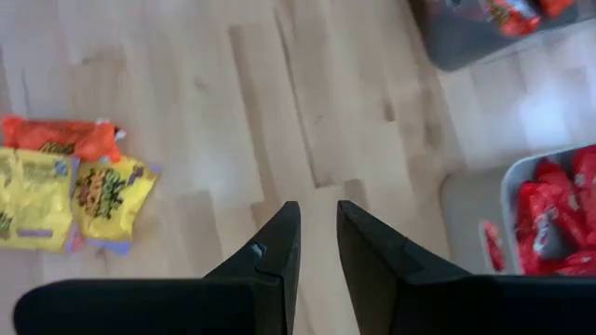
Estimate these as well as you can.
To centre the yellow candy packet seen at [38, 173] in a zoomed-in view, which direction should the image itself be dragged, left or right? right
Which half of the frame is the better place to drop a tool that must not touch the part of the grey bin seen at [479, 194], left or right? left
